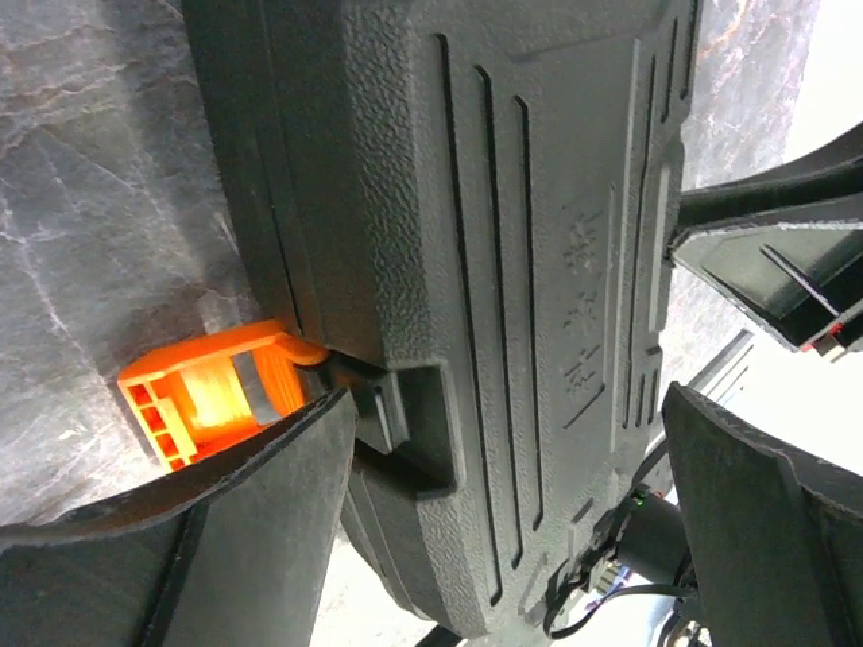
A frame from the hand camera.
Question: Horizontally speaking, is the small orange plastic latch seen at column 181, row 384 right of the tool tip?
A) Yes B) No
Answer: B) No

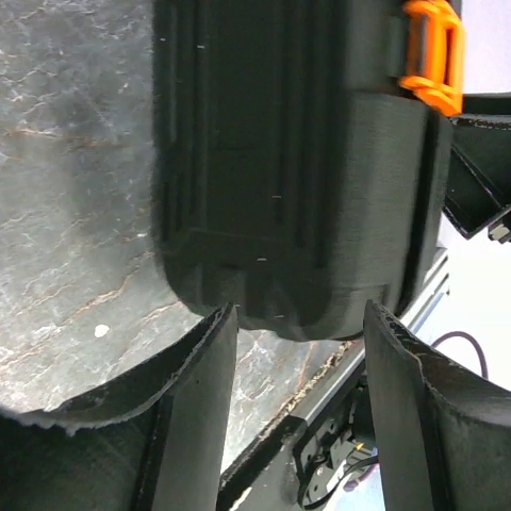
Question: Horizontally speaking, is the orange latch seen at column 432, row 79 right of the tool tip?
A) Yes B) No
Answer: A) Yes

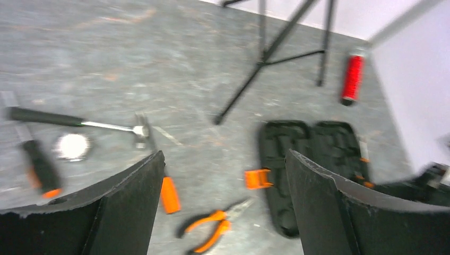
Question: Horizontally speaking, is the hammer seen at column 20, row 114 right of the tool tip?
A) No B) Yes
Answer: A) No

